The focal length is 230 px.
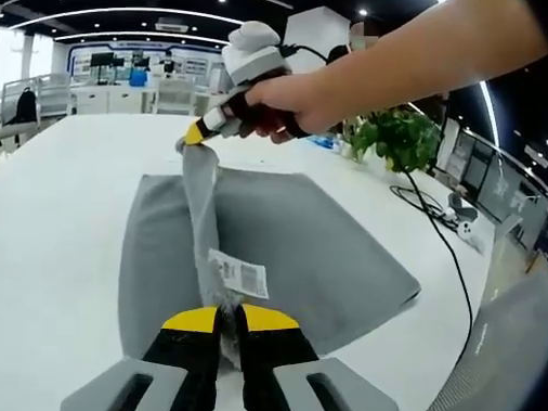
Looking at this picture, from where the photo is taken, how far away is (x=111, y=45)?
155.66 inches

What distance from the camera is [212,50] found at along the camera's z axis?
16.428 ft

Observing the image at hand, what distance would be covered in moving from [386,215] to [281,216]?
30.2cm

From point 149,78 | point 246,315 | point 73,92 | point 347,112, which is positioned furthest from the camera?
point 149,78

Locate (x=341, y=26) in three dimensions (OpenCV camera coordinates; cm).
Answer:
(122.5, -281.6, 274.8)

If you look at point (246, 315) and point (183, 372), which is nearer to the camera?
point (183, 372)

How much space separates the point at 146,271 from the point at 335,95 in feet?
0.808

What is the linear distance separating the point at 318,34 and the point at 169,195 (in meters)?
3.758

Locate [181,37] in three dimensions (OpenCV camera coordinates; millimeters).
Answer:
(-2293, -4551, 4591)

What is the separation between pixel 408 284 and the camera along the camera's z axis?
293mm

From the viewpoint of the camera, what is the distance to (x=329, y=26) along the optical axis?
8.817ft

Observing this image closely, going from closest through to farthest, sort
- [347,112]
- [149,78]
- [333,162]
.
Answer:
[347,112], [333,162], [149,78]

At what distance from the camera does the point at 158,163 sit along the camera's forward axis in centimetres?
42.7

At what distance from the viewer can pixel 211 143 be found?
63.2 cm

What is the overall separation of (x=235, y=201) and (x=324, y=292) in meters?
0.204

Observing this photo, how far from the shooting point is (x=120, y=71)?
3.906 metres

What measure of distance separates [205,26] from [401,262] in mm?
6610

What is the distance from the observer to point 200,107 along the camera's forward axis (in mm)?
2501

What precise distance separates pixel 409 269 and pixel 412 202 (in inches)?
17.65

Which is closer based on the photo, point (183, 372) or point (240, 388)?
point (183, 372)

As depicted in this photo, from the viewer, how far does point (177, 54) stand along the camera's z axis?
471.6cm

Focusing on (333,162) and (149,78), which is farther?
(149,78)

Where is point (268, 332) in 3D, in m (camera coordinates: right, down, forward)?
(-0.001, 0.051, 0.083)
